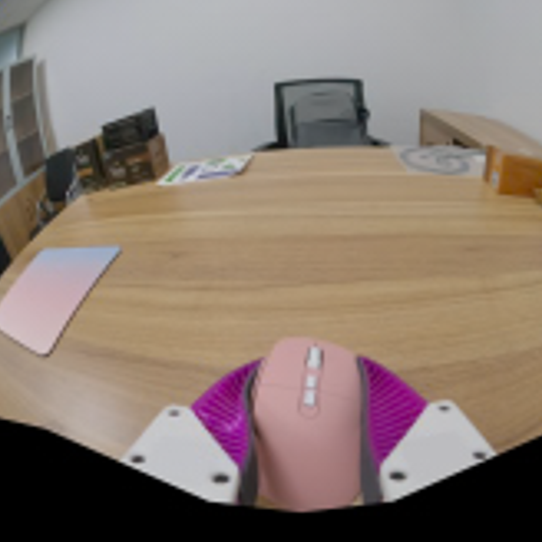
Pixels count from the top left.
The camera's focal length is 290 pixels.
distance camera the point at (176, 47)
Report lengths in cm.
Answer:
~132.3 centimetres.
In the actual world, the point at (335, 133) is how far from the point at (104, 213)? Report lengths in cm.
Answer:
~94.0 centimetres.
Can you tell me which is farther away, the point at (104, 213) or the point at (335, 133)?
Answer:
The point at (335, 133).
